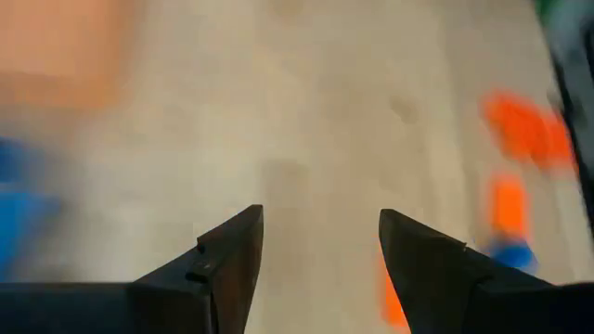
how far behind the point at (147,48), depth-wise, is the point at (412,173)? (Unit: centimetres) 5.2 centimetres
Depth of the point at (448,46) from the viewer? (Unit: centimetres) 37.3 centimetres
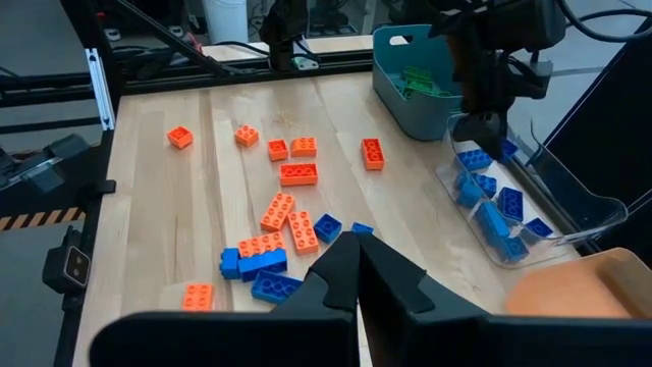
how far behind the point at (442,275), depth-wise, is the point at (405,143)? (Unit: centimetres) 18.4 centimetres
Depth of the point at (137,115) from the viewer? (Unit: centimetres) 66.3 centimetres
